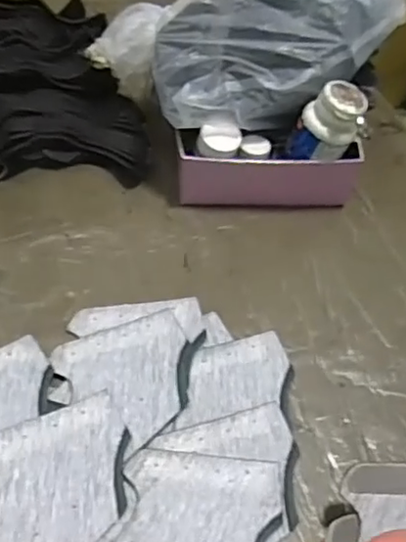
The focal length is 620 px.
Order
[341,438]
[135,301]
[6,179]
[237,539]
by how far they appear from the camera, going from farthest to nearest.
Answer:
[6,179], [135,301], [341,438], [237,539]

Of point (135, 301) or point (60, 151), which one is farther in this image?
point (60, 151)

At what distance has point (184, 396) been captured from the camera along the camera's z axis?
1.507 feet

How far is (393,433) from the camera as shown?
0.464 meters

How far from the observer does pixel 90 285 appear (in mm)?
530

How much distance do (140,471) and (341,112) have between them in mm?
329

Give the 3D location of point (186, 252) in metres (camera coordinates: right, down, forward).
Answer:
(-0.015, -0.016, 0.560)

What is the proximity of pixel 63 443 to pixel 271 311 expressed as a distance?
0.204 meters

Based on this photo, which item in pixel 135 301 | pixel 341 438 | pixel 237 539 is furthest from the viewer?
pixel 135 301

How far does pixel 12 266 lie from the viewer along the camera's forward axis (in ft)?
1.735

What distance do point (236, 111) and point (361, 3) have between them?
14.0 centimetres

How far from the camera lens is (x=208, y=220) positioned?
0.592 m

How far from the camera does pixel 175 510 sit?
0.405 meters

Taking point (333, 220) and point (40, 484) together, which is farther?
point (333, 220)

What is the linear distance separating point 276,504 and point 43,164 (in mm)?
390

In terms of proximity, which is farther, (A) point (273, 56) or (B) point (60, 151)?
(B) point (60, 151)

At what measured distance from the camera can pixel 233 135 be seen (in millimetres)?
554

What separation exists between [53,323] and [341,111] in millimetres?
295

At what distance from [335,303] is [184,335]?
136 millimetres

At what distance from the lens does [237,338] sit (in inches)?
19.75

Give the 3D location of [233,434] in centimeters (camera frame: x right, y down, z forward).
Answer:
(2.2, 11.8, 44.6)

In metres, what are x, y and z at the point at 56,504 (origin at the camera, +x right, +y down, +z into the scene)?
(-0.095, 0.150, 0.396)

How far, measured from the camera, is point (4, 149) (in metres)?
0.582
